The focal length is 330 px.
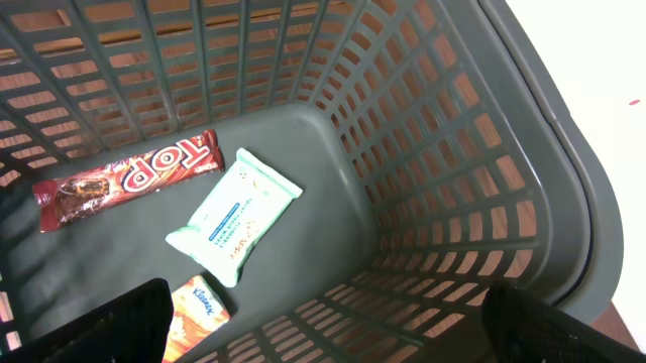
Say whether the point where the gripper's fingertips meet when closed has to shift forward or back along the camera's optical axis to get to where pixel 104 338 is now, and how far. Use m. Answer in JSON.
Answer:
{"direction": "back", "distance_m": 0.025}

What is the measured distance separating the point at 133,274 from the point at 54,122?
0.159 meters

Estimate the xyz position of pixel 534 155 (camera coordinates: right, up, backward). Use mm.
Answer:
(142, 18, -220)

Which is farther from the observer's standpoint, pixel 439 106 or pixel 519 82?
pixel 439 106

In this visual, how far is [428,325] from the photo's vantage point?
0.207m

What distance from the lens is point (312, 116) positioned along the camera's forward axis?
1.411 feet

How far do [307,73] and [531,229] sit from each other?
0.876 ft

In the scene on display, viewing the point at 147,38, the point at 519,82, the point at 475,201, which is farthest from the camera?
the point at 475,201

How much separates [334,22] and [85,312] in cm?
36.4

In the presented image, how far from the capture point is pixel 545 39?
0.484m

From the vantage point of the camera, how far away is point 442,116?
0.902 ft

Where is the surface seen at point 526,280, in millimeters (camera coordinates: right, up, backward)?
(128, -63, -206)

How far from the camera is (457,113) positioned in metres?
0.262

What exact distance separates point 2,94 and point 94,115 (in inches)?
2.50

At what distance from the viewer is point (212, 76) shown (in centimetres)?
31.2

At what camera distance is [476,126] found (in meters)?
0.250

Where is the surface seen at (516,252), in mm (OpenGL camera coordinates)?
(135, -50, -230)

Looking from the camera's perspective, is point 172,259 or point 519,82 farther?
point 172,259

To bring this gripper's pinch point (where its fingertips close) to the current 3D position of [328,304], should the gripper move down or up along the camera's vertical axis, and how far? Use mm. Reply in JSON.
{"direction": "down", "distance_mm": 87}

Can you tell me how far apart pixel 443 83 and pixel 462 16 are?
0.050m

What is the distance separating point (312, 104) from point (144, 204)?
0.747 feet

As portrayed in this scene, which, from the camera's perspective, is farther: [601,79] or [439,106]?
[601,79]

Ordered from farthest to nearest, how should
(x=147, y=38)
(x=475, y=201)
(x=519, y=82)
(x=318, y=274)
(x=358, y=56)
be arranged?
(x=318, y=274) → (x=358, y=56) → (x=475, y=201) → (x=147, y=38) → (x=519, y=82)

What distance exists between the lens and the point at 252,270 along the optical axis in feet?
1.183

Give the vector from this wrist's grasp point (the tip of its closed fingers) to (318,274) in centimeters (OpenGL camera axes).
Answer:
(-0.7, -7.3, -28.2)

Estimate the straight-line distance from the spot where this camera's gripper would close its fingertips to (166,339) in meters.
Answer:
0.049

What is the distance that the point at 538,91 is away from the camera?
0.689ft
